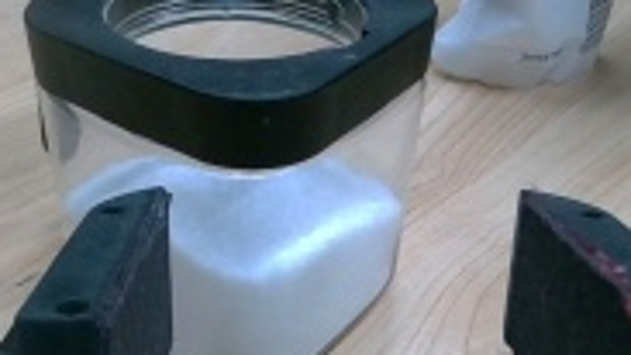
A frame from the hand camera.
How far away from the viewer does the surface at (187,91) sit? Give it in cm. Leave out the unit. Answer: 13.0
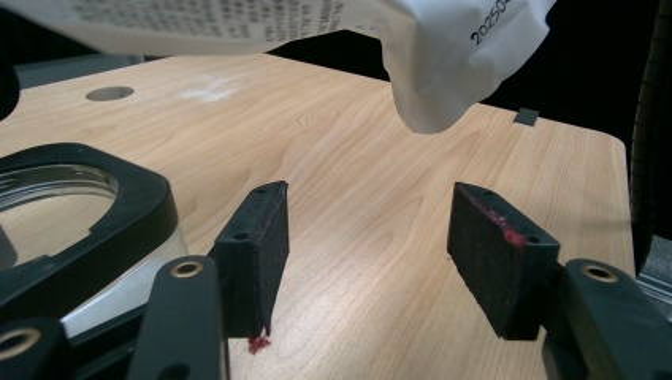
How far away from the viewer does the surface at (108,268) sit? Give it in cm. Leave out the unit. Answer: 9.8
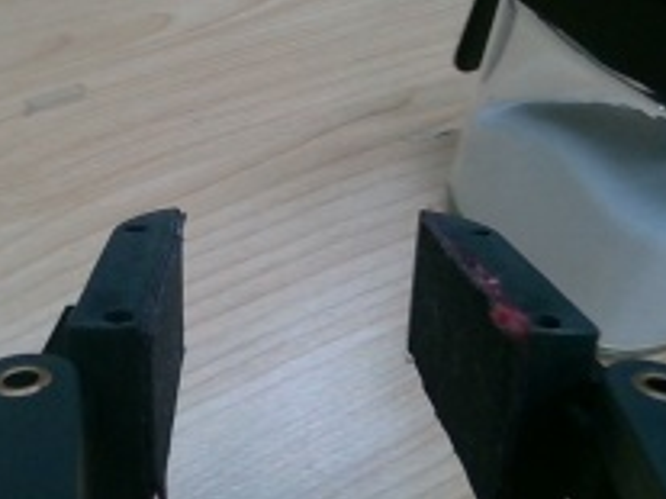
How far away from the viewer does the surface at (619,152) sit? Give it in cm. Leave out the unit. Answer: 15.9
